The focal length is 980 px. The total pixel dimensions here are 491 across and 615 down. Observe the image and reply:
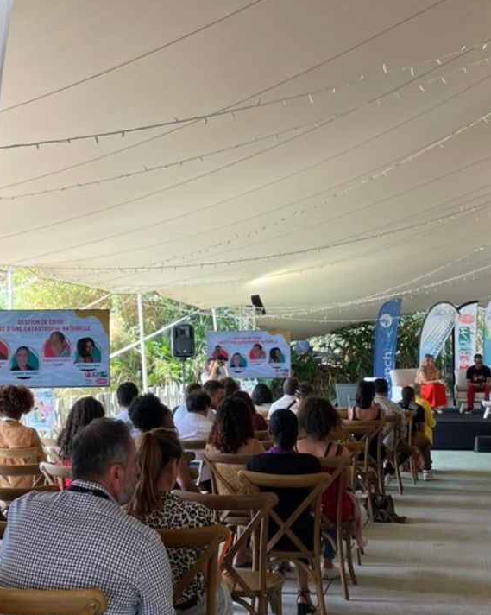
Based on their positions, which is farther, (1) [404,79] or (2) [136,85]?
(1) [404,79]

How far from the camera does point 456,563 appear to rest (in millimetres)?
6011

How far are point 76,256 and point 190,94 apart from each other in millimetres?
5489

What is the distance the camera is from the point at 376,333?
17.7 metres

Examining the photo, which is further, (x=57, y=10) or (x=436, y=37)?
(x=436, y=37)

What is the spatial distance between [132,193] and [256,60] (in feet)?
8.93

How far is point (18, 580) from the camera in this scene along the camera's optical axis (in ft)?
7.55

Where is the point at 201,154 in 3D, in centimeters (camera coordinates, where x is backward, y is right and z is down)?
(-703, -32, -110)

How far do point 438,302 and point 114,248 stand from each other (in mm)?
13983

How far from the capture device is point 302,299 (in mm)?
20289

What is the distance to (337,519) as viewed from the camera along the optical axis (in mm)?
4966

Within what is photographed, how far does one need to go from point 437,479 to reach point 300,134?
4.44m

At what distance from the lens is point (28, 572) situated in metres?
2.29

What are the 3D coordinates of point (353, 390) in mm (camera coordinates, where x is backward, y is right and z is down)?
(-18333, 1977, 1539)

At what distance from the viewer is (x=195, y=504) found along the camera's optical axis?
3233 mm

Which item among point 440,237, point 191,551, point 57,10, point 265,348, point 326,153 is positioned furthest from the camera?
point 440,237

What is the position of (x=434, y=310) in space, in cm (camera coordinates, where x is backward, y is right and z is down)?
(-2086, 392, 6)

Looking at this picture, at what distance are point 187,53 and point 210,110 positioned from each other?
1000 mm

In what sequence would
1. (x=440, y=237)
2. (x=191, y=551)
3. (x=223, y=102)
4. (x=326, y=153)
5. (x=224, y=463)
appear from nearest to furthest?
(x=191, y=551), (x=224, y=463), (x=223, y=102), (x=326, y=153), (x=440, y=237)

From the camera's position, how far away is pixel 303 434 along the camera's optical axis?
17.5 feet

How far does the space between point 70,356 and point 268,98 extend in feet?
12.9

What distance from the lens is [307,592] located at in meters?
4.94
